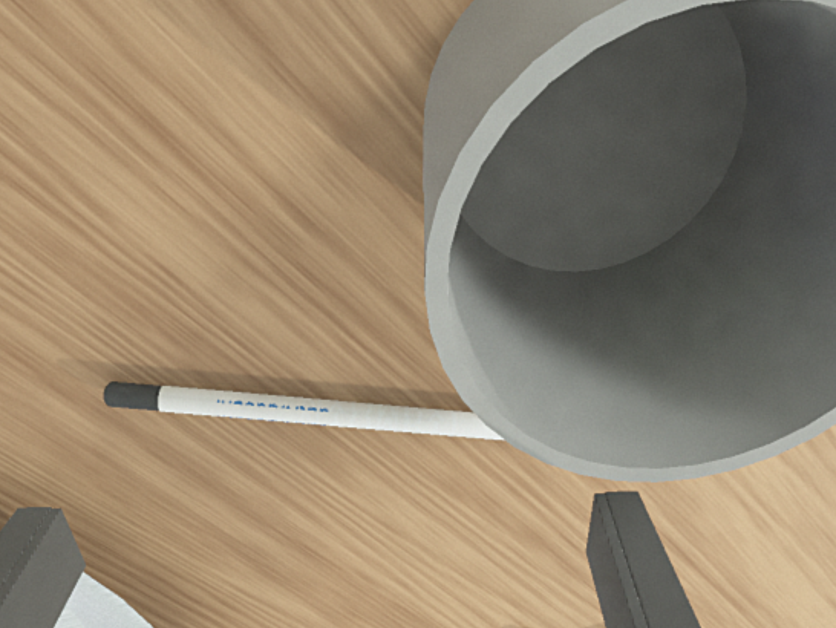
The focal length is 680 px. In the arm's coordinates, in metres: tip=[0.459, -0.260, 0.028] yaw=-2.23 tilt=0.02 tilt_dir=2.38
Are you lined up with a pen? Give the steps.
Pen: at (294, 409)
Spot straight below the gripper: (358, 345)
Offset right in the image: about -0.019 m
Offset up in the image: about -0.017 m
Image right, in the arm's axes = (cos(yaw), sin(yaw)) = (cos(-2.23), sin(-2.23)) = (-0.612, -0.790)
Image up, in the arm's axes = (-sin(yaw), cos(yaw)) = (0.790, -0.612)
Move = offset right * image right + offset up * image up = -0.019 * (-0.612, -0.790) + (-0.017) * (0.790, -0.612) = (-0.002, 0.025) m
New position = tip + move = (0.459, -0.260) + (-0.002, 0.025) = (0.457, -0.235) m
Length of the move = sqrt((-0.002)^2 + 0.025^2) = 0.025 m
Lined up (within 0.02 m)? 0.025 >= 0.02, so no
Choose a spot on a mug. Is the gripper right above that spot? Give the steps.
Mug: at (694, 202)
Spot straight below the gripper: (358, 345)
Offset right in the image: about 0.082 m
Offset up in the image: about 0.039 m
Image right, in the arm's axes = (cos(yaw), sin(yaw)) = (cos(-2.23), sin(-2.23)) = (-0.612, -0.790)
Image up, in the arm's axes = (-sin(yaw), cos(yaw)) = (0.790, -0.612)
Move = offset right * image right + offset up * image up = 0.082 * (-0.612, -0.790) + 0.039 * (0.790, -0.612) = (-0.019, -0.089) m
New position = tip + move = (0.459, -0.260) + (-0.019, -0.089) = (0.440, -0.349) m
Length of the move = sqrt((-0.019)^2 + (-0.089)^2) = 0.091 m
Lined up (within 0.02 m)? 0.091 >= 0.02, so no
